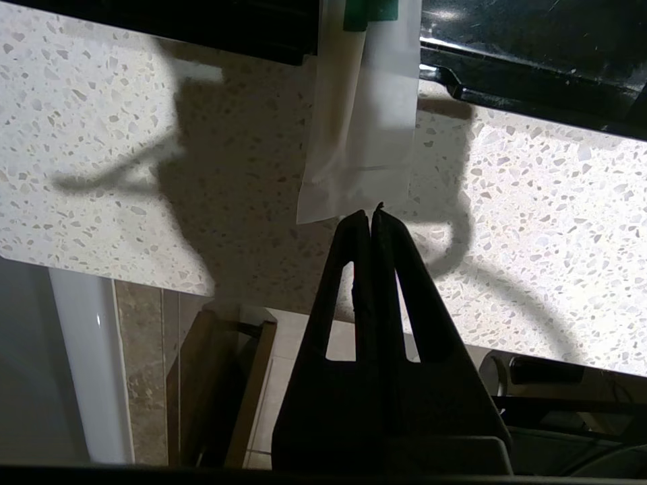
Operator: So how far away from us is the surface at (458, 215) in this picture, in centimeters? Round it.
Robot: 19 centimeters
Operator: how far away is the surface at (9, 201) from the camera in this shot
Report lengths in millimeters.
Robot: 212 millimeters
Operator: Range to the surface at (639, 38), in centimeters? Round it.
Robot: 14 centimeters
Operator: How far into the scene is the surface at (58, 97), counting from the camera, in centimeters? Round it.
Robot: 18 centimeters
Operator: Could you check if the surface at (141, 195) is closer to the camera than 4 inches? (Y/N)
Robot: N
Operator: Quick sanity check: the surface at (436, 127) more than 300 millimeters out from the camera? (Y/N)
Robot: N
